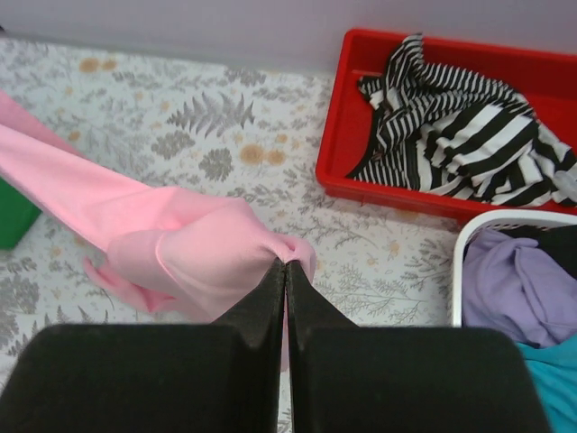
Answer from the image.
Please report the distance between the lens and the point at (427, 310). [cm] 48.6 centimeters
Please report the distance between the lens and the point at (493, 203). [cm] 49.9 centimeters
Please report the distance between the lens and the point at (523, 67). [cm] 55.9 centimeters
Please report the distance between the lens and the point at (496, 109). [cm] 49.5 centimeters
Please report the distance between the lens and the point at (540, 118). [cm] 58.2 centimeters
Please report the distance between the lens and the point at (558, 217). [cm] 43.6 centimeters
